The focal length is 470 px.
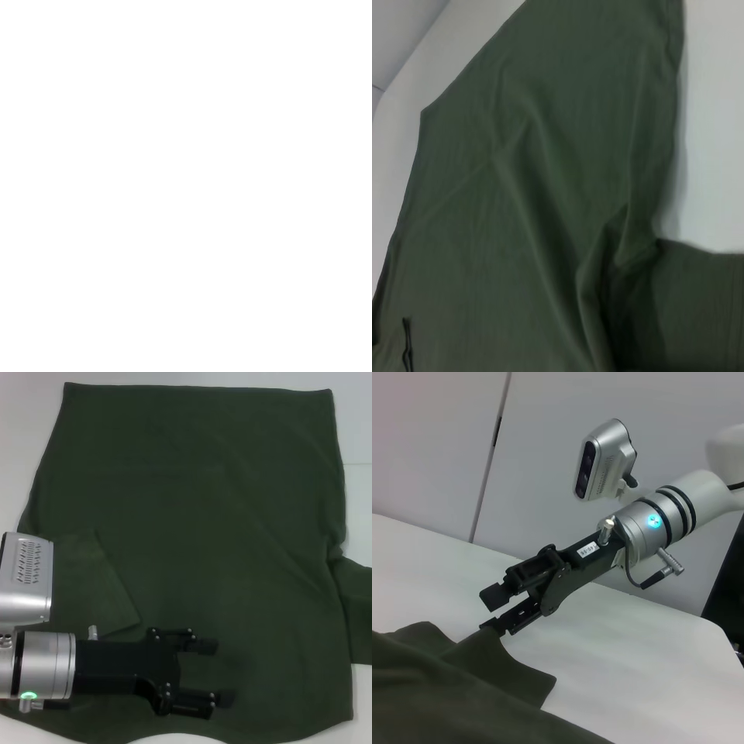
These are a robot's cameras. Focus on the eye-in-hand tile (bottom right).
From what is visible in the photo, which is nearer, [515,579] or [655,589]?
[515,579]

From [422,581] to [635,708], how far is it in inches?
11.34

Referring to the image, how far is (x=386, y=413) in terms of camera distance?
2.387 ft

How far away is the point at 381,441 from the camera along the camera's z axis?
0.741 meters

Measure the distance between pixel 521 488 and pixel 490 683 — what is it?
41.2cm

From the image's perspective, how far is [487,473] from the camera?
0.728 metres

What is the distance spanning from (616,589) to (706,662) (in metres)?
0.212

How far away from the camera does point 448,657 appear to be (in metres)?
0.360

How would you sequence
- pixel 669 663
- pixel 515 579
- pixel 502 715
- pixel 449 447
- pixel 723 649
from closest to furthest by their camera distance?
1. pixel 502 715
2. pixel 515 579
3. pixel 669 663
4. pixel 723 649
5. pixel 449 447

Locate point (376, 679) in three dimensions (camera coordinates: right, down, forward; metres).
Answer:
(-0.127, 0.086, 0.328)

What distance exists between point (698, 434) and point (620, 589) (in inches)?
10.08

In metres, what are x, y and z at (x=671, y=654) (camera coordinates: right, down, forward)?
(0.133, 0.113, 0.562)

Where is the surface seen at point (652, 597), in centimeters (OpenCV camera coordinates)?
(14.8, 6.3, 75.2)

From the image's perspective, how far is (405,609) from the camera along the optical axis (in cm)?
47.9

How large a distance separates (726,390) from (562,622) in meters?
0.388

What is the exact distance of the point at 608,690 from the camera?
1.445 ft

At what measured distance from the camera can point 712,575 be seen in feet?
2.428

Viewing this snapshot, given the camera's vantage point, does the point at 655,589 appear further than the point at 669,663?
Yes

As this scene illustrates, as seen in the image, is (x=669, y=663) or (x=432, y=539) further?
(x=432, y=539)

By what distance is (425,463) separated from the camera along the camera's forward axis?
0.739 metres

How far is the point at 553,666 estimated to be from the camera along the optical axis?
0.454m

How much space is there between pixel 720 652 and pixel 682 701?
0.573 feet

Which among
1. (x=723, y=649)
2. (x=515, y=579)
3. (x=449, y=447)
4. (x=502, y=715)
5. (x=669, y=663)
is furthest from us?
(x=449, y=447)
